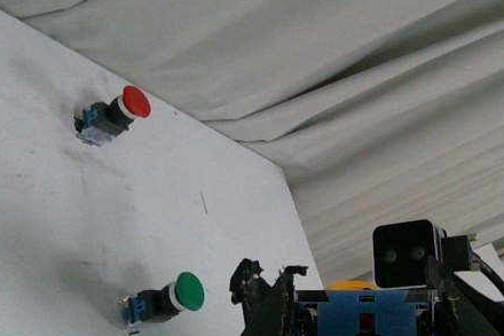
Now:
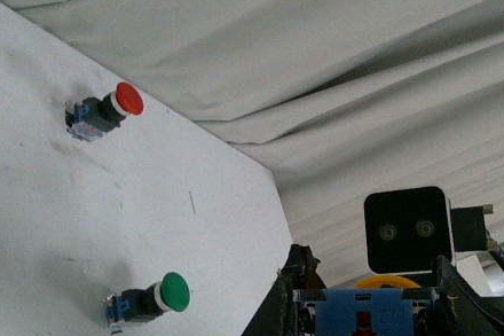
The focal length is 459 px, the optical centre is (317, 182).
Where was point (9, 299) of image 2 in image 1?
[28, 304]
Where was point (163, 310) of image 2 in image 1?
[178, 309]
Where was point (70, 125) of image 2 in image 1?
[79, 131]
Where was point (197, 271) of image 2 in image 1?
[211, 270]
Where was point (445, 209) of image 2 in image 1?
moved
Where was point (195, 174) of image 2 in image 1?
[205, 174]
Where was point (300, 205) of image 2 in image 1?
[312, 201]
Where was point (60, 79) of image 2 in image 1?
[67, 86]
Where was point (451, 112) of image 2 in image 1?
[460, 101]
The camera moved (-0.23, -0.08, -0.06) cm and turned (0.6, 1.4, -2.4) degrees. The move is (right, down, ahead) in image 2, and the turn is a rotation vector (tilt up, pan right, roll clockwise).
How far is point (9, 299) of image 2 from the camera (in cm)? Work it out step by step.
Match in image 1: (28, 304)
Lens distortion: small
Corrected for the turn = (28, 304) rotated by (-0.6, -1.4, 2.4) degrees = (6, 298)
Shift in x = 6 - 9 = -3 px, too small to triangulate
Depth by eye ≈ 34.6 cm
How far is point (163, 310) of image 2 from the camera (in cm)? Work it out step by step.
Match in image 1: (178, 309)
Lens distortion: small
Corrected for the turn = (178, 309) rotated by (-0.6, -1.4, 2.4) degrees = (160, 309)
Shift in x = 160 - 163 = -3 px, too small to triangulate
Depth by eye ≈ 42.4 cm
